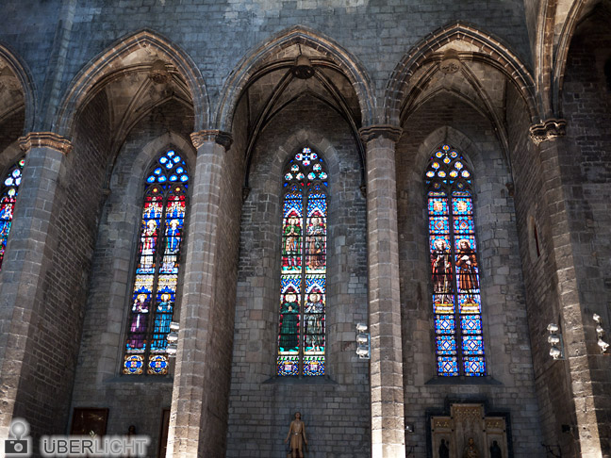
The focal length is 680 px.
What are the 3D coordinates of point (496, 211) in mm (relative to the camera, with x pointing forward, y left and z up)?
(16938, -4767, 435)

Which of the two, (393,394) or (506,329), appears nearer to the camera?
(393,394)

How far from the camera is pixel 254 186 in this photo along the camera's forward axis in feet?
58.1

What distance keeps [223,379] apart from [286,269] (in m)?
3.41

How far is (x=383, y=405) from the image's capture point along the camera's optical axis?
1208 centimetres

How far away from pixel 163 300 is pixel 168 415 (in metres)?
2.88

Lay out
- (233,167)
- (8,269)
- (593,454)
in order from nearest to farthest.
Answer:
(593,454) < (8,269) < (233,167)

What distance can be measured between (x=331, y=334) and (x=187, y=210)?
5023 millimetres

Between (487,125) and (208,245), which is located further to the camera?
(487,125)

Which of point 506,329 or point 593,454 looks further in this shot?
point 506,329

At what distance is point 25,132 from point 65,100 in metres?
1.13

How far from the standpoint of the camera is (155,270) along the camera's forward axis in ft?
56.2

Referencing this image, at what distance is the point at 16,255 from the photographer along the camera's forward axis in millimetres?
13828

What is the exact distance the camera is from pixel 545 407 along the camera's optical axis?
14.3 metres

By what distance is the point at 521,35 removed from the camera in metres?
15.1

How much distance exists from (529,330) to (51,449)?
10.8 meters

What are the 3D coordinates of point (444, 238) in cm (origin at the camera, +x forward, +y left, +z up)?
(1709, -350, -25)

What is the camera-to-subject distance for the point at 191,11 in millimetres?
16062

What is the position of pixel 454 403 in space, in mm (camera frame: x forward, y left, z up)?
(14953, -3294, -3855)

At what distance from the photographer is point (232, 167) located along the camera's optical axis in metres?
16.1

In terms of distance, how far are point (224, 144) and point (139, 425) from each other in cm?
660

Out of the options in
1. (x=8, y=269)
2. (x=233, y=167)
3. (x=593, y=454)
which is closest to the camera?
(x=593, y=454)

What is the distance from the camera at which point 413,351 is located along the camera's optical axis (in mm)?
15648
